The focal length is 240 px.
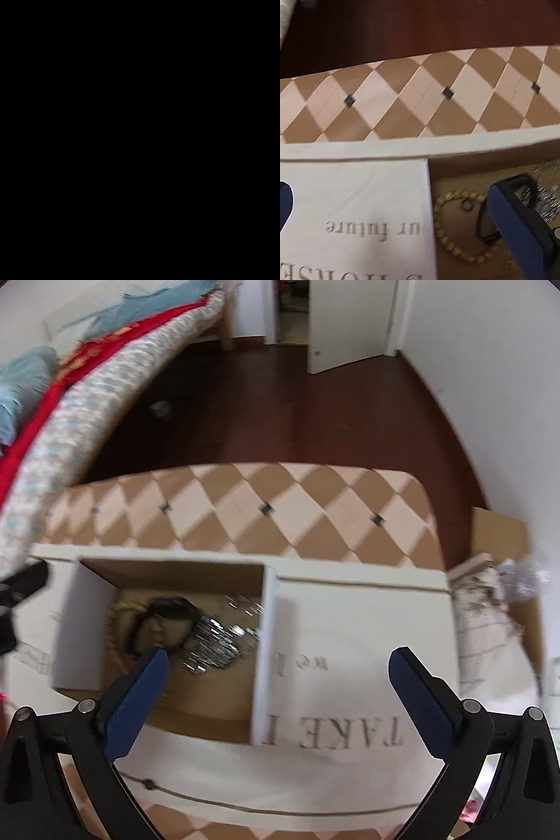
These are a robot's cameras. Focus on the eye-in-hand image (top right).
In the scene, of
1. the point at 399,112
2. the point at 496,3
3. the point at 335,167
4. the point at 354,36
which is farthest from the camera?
the point at 496,3

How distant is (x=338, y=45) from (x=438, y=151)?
84.7 centimetres

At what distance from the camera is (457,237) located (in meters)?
0.226

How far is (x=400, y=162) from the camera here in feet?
0.843

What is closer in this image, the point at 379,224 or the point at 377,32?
the point at 379,224

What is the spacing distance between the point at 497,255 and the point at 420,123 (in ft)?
0.560

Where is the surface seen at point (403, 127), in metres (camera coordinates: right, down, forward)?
(-0.019, -0.014, 0.271)

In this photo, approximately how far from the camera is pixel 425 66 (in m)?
0.299

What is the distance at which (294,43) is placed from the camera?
3.032 feet

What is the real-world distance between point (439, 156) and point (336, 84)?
0.603ft

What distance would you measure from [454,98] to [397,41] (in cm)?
72.4

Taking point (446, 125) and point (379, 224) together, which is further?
point (446, 125)

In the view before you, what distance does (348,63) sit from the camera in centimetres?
86.9

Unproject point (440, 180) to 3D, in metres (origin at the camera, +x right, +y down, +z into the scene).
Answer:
(0.022, 0.042, 0.247)

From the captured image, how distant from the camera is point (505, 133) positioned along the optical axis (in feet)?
0.873

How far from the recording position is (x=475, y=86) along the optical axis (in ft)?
0.947

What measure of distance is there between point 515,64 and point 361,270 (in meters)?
0.316

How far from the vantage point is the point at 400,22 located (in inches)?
37.17

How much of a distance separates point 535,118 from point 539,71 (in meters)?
0.077

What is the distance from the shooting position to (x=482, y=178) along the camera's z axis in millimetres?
248

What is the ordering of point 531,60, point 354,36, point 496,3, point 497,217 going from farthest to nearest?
1. point 496,3
2. point 354,36
3. point 531,60
4. point 497,217

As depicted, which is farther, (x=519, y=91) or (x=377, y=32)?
(x=377, y=32)

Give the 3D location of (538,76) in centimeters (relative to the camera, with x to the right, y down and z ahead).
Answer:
(16.7, -8.2, 29.4)
